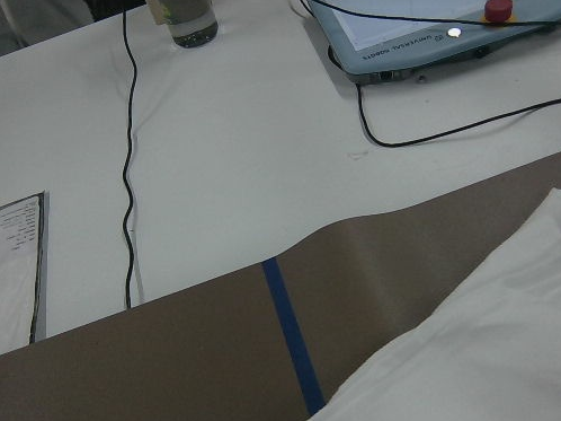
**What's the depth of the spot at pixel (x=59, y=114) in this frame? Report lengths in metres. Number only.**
0.727

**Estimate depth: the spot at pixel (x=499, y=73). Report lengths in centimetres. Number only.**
57.9

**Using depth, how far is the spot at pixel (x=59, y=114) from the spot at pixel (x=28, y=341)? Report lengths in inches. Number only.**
14.3

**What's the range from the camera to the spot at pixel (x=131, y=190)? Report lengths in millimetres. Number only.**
588

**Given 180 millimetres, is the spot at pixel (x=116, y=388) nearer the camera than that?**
no

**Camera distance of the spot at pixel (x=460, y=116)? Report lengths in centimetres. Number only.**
54.9

